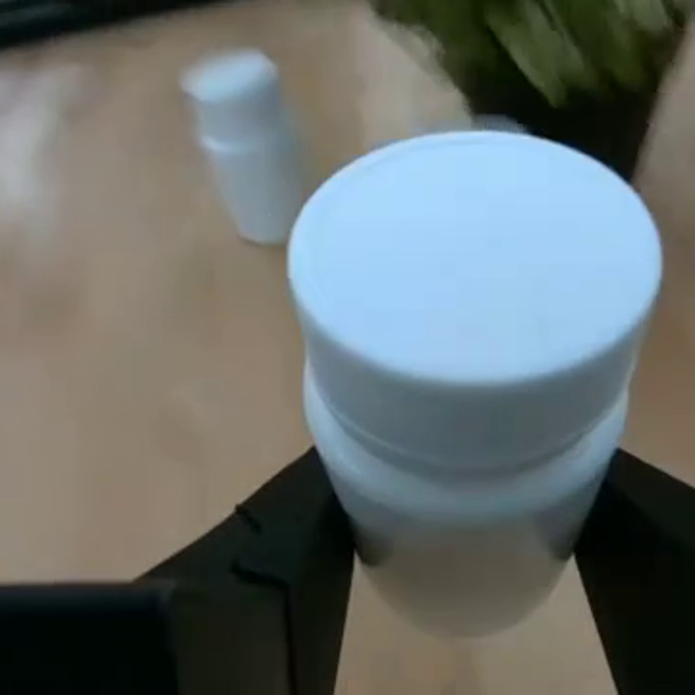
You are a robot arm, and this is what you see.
### A hand reaching in from which edge of the photo is less likely to knock the bottle at pixel (473, 261), left or right?
Left

### Would the camera flash's light be stronger by the time it reached the bottle at pixel (473, 261) than at the cap at pixel (228, 85)?
Yes

### To slide the bottle at pixel (473, 261) until it touches the cap at pixel (228, 85), which way, left or right, must the bottle at pixel (473, 261) be pushed as seen in the image?
Left

